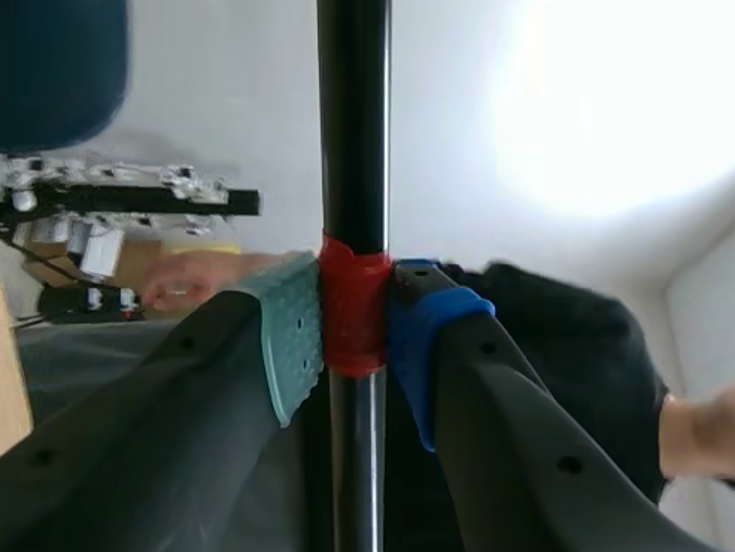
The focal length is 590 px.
In terms of distance to the camera, which is greater: the rod @ x=354, y=100 or the spot at pixel x=732, y=172? Use a full sentence.
=> Comparing how far the rod @ x=354, y=100 and the spot at pixel x=732, y=172 are from the camera, the farther is the spot at pixel x=732, y=172.
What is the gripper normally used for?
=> It is used for grasping and holding objects.
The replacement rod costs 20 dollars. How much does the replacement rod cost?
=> It costs 20 dollars.
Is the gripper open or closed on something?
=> It is closed on a rod.
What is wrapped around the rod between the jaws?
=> A red band
Give me the range from the camera to the spot at pixel x=373, y=414. Use a full sentence.
=> Looking through the camera, the spot at pixel x=373, y=414 is about 0.4 feet away.
